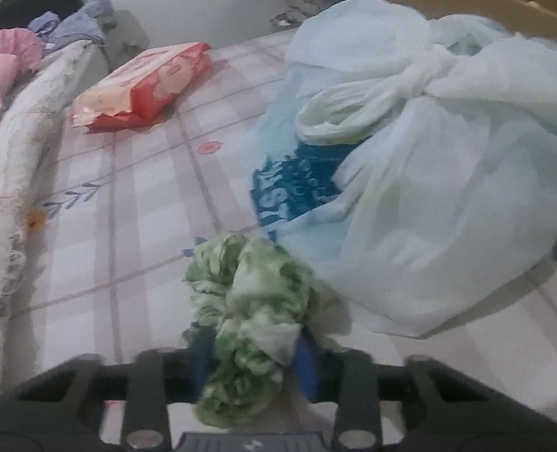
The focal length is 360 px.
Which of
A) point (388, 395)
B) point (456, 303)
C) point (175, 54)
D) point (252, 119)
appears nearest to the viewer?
point (388, 395)

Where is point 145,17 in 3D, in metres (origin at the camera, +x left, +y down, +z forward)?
(0.659, -1.091, 1.543)

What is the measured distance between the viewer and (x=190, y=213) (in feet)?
0.818

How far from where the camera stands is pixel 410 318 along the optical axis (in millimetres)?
148

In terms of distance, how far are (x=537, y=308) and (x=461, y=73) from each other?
0.123m

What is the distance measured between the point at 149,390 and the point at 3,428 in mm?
36

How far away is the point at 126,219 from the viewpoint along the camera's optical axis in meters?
0.260

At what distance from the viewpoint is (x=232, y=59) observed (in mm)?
487

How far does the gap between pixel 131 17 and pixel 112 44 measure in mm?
175

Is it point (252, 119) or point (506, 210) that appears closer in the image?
point (506, 210)

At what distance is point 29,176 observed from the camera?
11.60 inches

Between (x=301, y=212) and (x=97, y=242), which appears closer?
(x=301, y=212)

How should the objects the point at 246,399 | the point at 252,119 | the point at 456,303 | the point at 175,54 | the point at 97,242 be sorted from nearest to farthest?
the point at 246,399 < the point at 456,303 < the point at 97,242 < the point at 252,119 < the point at 175,54

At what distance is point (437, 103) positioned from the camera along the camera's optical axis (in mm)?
149

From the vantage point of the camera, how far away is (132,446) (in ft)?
0.173

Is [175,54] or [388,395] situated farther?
[175,54]

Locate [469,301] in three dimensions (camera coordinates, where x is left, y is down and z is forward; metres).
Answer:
(-0.086, 0.032, 0.143)

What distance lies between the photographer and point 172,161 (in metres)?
0.307

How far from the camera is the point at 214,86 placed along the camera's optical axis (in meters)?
0.417

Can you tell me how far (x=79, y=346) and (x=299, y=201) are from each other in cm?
15.7

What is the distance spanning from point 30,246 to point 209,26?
5.922 ft

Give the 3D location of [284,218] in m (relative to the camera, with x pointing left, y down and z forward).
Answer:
(-0.004, -0.004, 0.210)

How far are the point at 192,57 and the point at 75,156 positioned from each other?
0.196 m
